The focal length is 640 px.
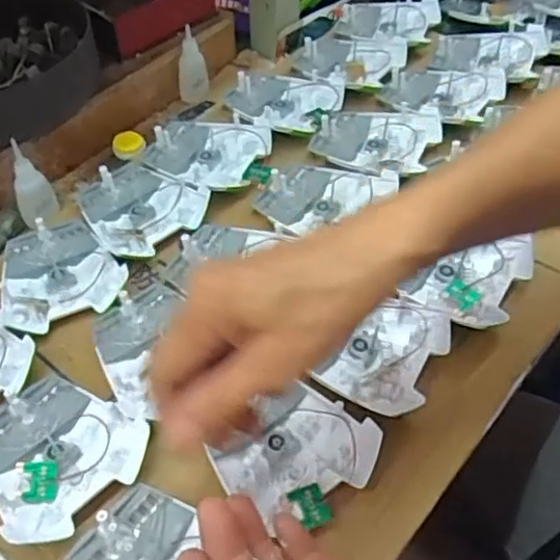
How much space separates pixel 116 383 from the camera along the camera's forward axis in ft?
1.418

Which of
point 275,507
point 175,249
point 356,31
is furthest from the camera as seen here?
point 356,31

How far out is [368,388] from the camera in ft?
1.461

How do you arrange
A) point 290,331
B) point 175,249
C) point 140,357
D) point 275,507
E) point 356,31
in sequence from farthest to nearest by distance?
point 356,31 → point 175,249 → point 140,357 → point 275,507 → point 290,331

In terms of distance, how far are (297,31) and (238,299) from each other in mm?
535

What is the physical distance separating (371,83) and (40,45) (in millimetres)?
339

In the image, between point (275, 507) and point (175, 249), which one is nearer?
point (275, 507)

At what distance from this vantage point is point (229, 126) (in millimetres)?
622

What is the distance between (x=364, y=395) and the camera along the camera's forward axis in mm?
440

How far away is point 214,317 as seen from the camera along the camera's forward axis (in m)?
0.281

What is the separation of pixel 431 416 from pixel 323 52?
45.4 centimetres

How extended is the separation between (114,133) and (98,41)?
94 mm

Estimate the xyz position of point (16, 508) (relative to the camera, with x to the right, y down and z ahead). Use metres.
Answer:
(-0.163, 0.141, 0.382)

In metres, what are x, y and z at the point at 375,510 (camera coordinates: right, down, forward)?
(0.058, 0.142, 0.397)

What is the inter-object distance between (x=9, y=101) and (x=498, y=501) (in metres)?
0.576

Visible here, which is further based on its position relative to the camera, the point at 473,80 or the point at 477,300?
the point at 473,80

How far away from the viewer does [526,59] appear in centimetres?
70.2

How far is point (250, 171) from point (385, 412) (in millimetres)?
259

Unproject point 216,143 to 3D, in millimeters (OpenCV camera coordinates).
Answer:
(-62, -130, 610)

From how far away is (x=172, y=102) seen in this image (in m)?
0.692

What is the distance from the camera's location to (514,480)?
23.98 inches

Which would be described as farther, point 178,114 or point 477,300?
point 178,114

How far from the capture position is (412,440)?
0.424 metres
